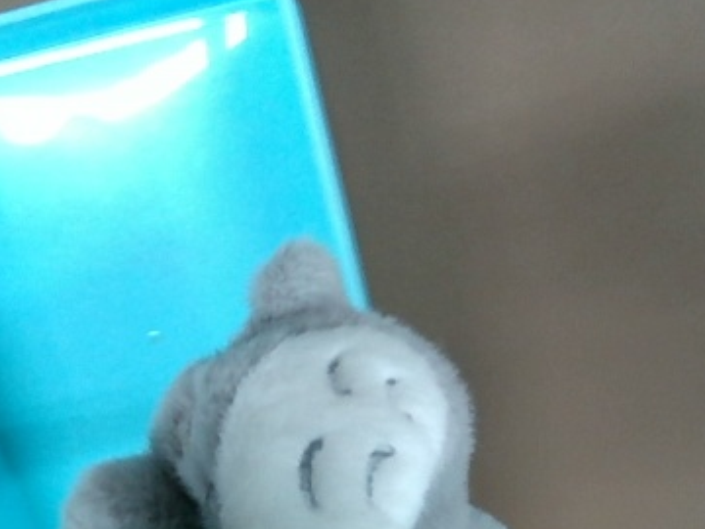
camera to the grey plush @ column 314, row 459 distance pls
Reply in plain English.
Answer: About 119mm from the camera.
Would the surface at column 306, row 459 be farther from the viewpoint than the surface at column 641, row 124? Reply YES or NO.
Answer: NO
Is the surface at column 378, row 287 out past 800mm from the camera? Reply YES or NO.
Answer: NO
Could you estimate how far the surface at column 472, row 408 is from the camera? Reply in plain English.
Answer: Estimated at 399mm.
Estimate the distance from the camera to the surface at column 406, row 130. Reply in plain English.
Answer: Estimated at 352mm.
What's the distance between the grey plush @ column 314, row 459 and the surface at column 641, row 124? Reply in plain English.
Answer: roughly 283mm
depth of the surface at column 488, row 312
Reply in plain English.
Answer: It's 380mm away.
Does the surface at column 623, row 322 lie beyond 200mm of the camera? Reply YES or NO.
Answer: YES
